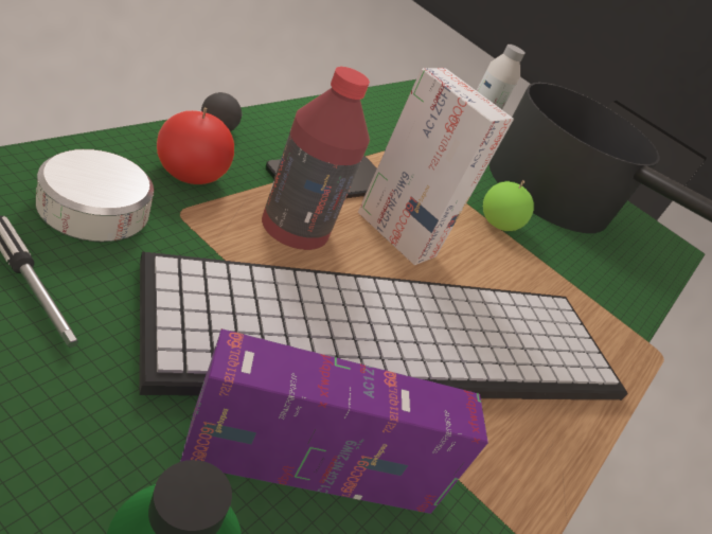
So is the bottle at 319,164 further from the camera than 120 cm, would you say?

no

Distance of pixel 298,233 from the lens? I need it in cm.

59 cm

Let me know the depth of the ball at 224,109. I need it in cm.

67 cm

